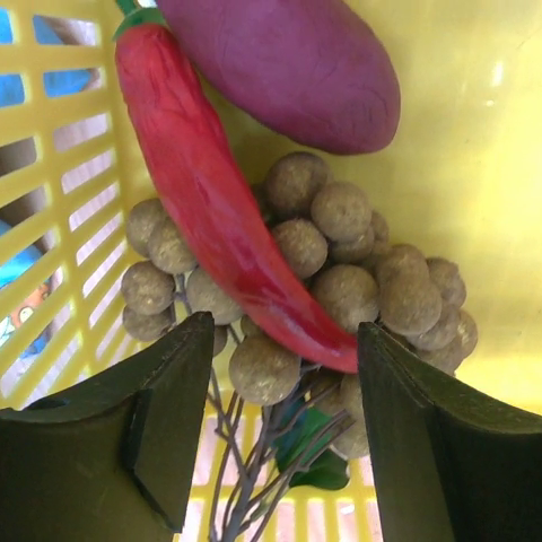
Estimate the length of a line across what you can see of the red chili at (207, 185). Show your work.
Real size ≈ 13.1 cm
Endpoints: (119, 37), (312, 361)
Size in pixels = sqrt((312 - 119)^2 + (361 - 37)^2) = 377 px
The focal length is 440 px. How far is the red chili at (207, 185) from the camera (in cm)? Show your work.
Distance = focal length * real size / size in pixels = 440 * 13.1 / 377 = 15.3 cm
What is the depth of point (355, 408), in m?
0.180
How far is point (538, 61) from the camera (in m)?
0.179
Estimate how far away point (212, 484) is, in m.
0.216
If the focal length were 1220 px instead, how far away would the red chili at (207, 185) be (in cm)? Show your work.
Distance = focal length * real size / size in pixels = 1220 * 13.1 / 377 = 42.4 cm
